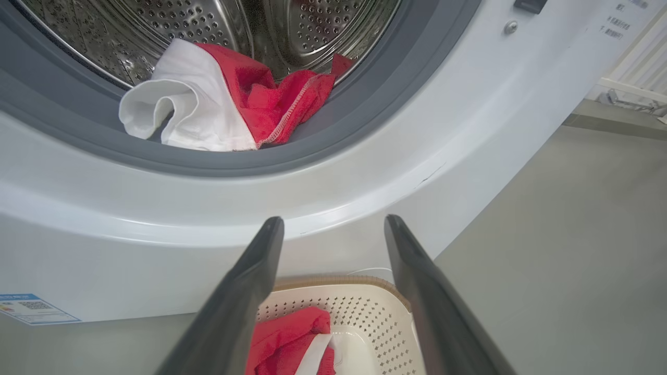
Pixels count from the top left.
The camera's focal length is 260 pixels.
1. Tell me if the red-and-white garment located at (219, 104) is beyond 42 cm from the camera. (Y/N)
N
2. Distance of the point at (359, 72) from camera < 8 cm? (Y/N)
N
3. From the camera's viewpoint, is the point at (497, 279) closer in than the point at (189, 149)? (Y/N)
N
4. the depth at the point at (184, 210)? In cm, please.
The point at (184, 210) has a depth from the camera of 25.0 cm.
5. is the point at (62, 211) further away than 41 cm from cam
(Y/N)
N
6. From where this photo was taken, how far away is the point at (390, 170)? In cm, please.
The distance from the camera to the point at (390, 170) is 25.9 cm.
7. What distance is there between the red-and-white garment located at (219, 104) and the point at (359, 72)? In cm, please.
Measured in 3D, the distance from the red-and-white garment located at (219, 104) to the point at (359, 72) is 12.3 cm.
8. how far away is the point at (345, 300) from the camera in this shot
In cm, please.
The distance between the lens and the point at (345, 300) is 40.4 cm.
